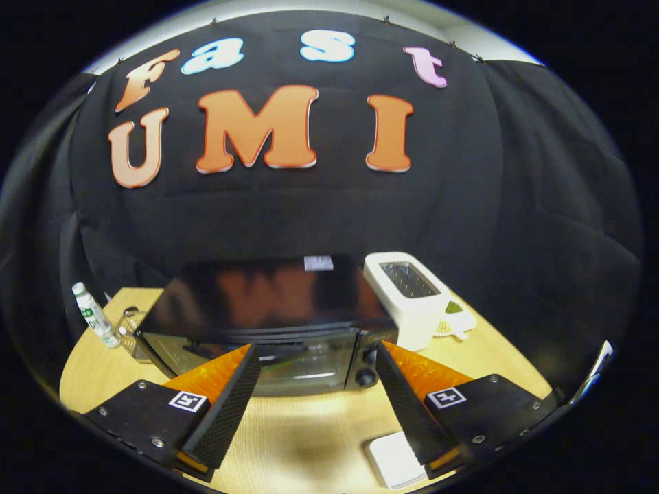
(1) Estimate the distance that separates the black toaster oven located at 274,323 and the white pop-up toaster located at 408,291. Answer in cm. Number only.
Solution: 24.4
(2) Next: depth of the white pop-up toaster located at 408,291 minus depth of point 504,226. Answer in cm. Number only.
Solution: -36.0
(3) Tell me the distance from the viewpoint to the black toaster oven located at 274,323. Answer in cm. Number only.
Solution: 22.0
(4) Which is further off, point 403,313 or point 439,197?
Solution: point 439,197
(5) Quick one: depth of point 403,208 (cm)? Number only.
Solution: 68.3
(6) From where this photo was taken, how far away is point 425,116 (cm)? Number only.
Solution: 56.9
